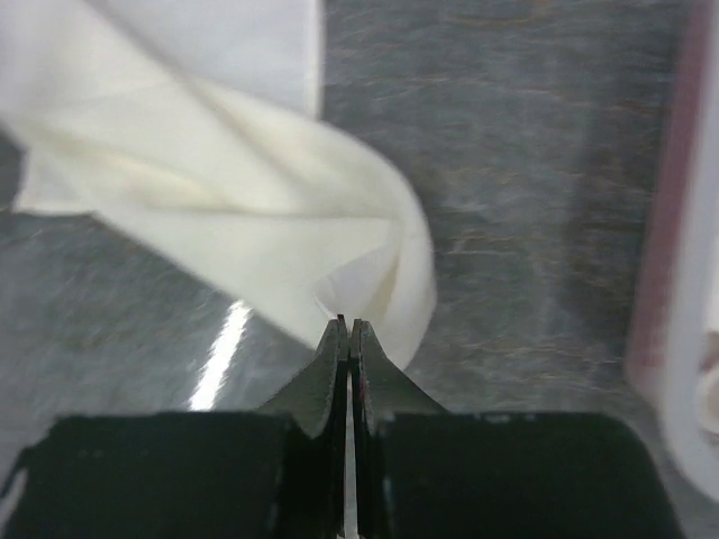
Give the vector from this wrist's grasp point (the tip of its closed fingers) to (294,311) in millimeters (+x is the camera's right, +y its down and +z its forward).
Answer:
(-38, 5, 131)

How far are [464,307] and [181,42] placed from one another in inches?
10.91

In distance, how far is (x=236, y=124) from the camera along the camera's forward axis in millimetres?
293

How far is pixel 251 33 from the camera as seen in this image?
1.040 feet

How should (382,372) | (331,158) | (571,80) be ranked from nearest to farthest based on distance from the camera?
(382,372) < (331,158) < (571,80)

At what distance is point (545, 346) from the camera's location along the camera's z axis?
0.281 m

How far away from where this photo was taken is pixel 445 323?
0.936 ft

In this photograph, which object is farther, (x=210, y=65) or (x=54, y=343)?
(x=210, y=65)

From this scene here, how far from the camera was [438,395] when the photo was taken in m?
0.279

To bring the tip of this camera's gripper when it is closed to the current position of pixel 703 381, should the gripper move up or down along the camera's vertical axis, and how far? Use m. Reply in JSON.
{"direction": "down", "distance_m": 0.028}

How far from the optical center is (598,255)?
0.946 ft

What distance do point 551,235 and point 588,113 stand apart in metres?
0.091

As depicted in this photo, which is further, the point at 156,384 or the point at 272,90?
the point at 272,90

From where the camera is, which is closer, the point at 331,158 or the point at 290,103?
the point at 331,158

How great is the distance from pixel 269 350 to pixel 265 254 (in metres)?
0.063

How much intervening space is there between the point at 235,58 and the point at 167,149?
0.282 feet

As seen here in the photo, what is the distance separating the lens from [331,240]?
27.4 centimetres

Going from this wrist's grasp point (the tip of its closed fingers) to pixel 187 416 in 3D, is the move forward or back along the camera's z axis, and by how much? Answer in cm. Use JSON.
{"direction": "back", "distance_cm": 11.5}

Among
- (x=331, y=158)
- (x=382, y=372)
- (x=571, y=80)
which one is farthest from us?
(x=571, y=80)

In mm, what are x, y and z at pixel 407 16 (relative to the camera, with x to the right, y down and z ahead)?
(36, -184, 315)

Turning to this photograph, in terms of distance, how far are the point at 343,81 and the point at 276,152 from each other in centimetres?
7.4

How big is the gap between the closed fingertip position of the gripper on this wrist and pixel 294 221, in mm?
142

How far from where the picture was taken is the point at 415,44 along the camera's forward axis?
312mm

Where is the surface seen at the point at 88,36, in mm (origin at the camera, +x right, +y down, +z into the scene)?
(-190, -165, 306)

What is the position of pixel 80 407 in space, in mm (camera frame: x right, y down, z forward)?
(-182, 90, 285)

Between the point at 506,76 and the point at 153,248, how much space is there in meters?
0.272

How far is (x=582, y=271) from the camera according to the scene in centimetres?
28.7
